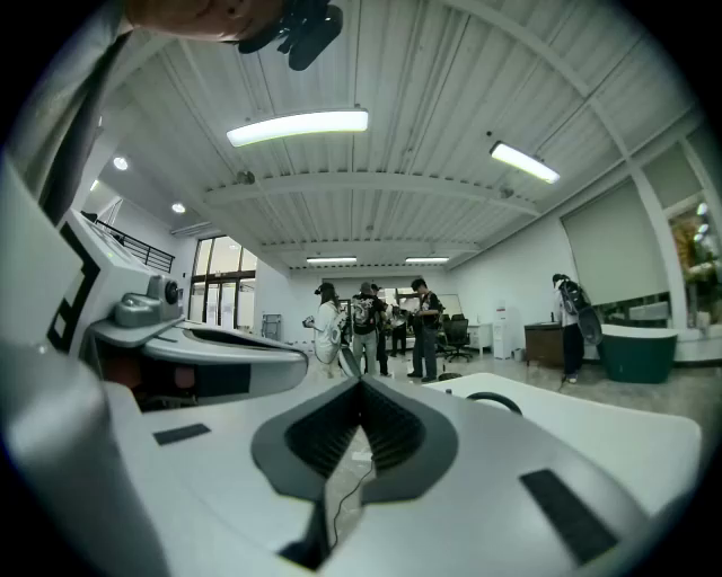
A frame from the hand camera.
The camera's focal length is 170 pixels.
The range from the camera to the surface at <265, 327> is 5.10 metres.
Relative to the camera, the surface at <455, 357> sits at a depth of 3.74 metres.
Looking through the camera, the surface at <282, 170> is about 1.76 metres away.
